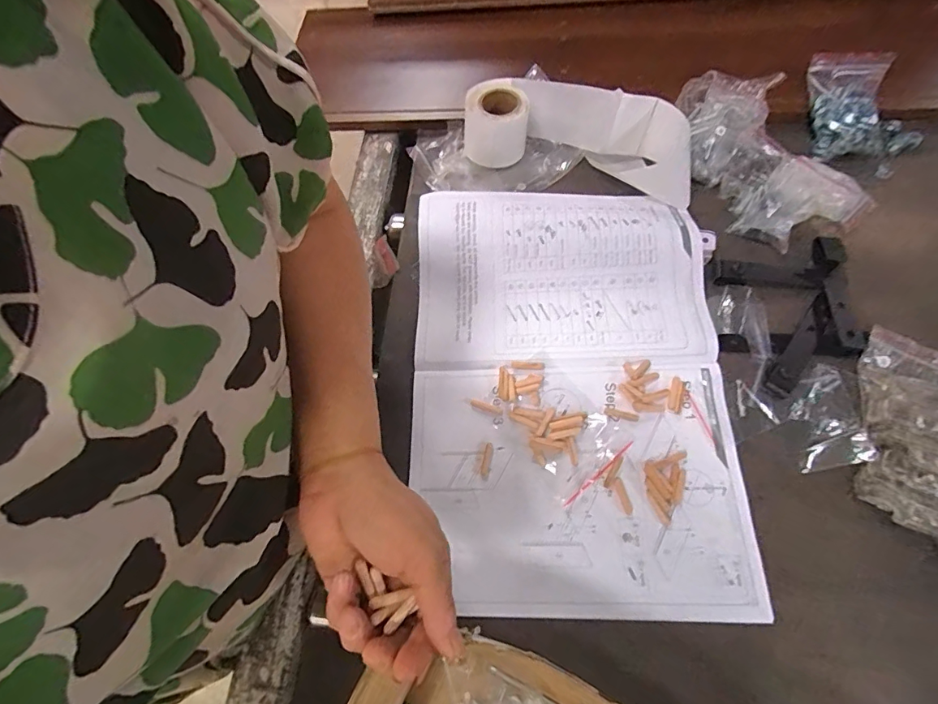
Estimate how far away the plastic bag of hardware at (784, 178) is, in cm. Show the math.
Edges: (684, 84), (870, 205)
Physical size ≈ 23.2 cm
Size in pixels = √((870 − 684)² + (205 − 84)²) = 222 px
Focal length ≈ 460 px
Distance from the camera = focal length × physical size / size in pixels = 460 × 23.2 / 222 = 48.1 cm
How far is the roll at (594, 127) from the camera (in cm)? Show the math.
Edges: (464, 108), (690, 158)
Physical size ≈ 25.1 cm
Size in pixels = √((690 − 464)² + (158 − 108)²) = 231 px
Distance from the camera = focal length × physical size / size in pixels = 460 × 25.1 / 231 = 50.0 cm
